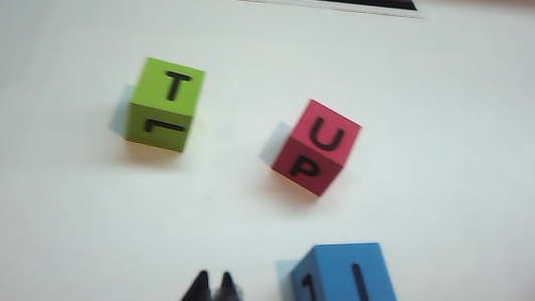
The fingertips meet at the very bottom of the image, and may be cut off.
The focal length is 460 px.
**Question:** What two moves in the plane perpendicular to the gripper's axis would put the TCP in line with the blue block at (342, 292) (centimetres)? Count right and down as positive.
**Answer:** (6.2, 16.5)

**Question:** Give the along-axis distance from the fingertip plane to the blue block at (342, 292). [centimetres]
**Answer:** 13.4

